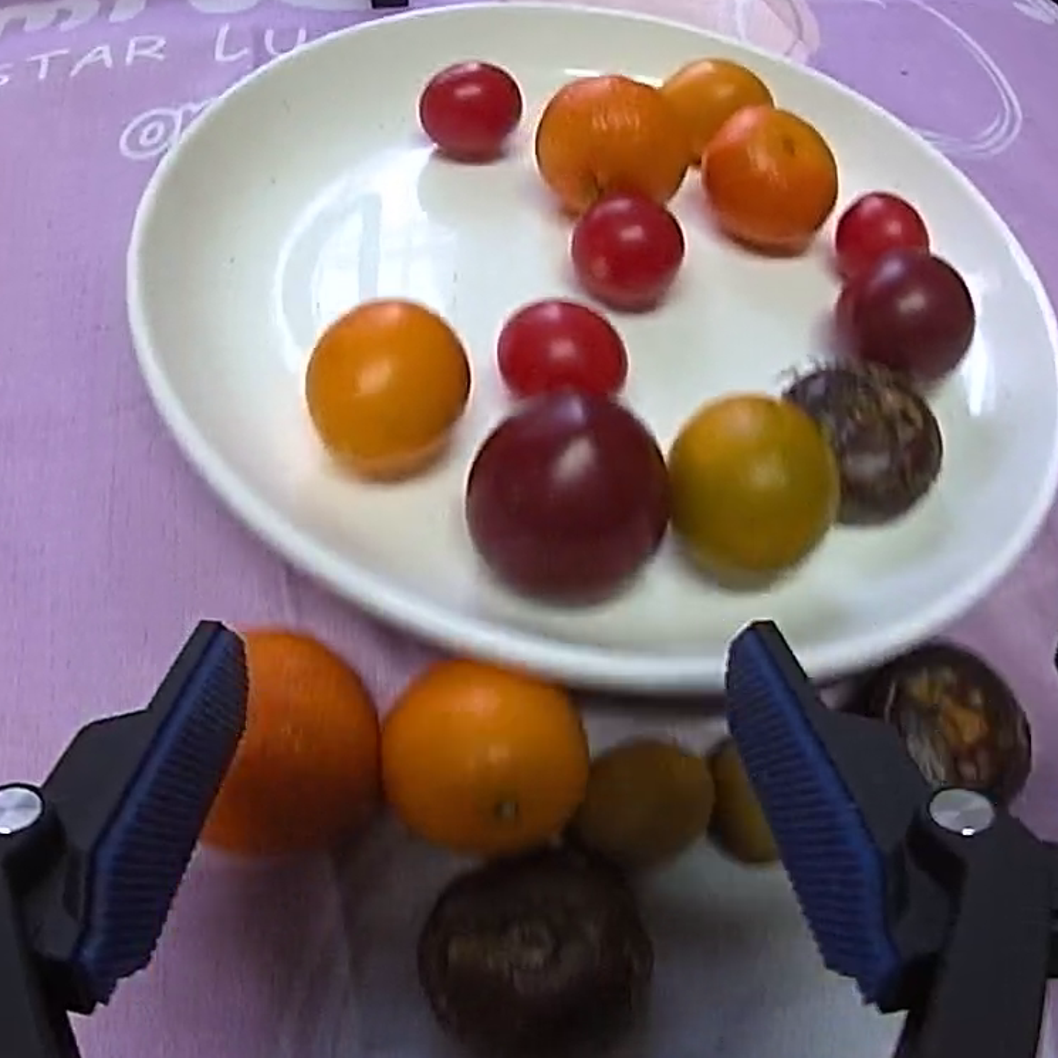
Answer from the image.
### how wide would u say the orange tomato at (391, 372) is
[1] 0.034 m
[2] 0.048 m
1

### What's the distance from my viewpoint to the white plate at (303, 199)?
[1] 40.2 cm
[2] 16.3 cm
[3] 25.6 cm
3

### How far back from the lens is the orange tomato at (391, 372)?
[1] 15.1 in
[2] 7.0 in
2

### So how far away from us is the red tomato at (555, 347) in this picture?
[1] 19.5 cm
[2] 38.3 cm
1

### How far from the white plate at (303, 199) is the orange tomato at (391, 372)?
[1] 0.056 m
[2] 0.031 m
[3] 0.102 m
3

